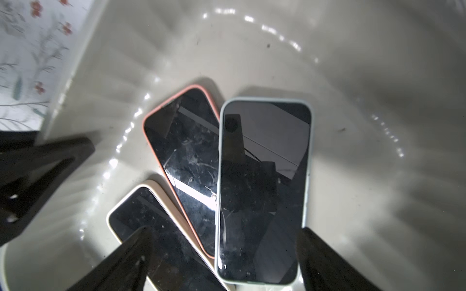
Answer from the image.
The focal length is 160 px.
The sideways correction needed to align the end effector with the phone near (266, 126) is 3.0 cm to the right.
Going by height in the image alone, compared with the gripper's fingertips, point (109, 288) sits lower.
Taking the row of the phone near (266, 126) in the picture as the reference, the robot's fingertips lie below it.
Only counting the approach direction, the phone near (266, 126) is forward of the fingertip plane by 5.8 cm.
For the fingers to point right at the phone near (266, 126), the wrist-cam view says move up.
